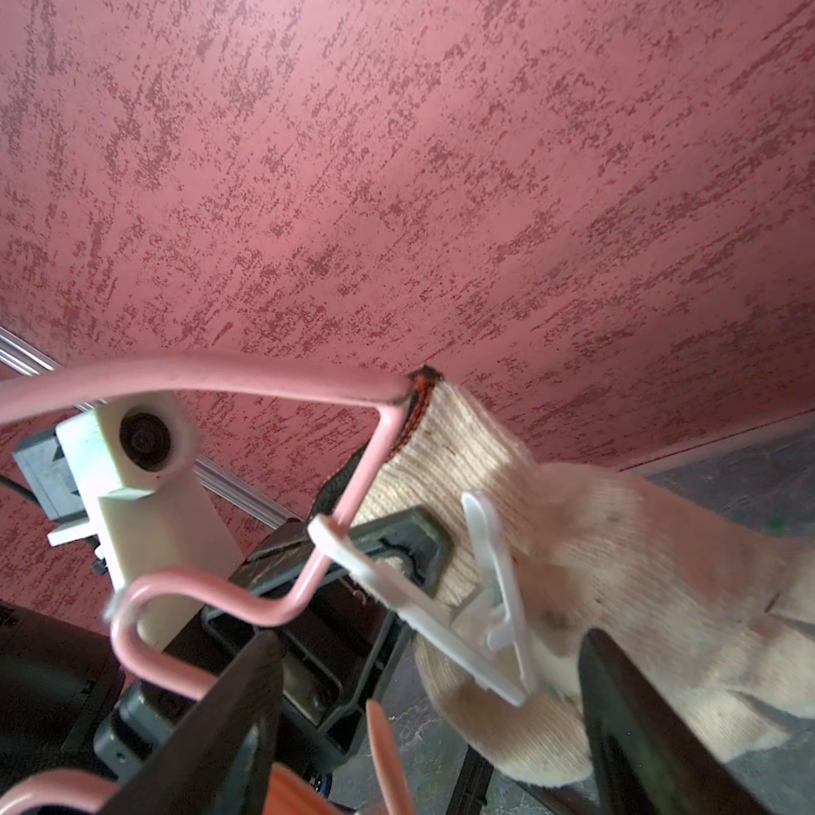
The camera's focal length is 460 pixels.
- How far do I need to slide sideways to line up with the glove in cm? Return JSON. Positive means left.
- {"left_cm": -5.7}
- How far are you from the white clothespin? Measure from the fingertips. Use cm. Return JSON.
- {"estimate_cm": 4.6}
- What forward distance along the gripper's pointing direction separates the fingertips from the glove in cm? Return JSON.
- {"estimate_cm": 3.3}
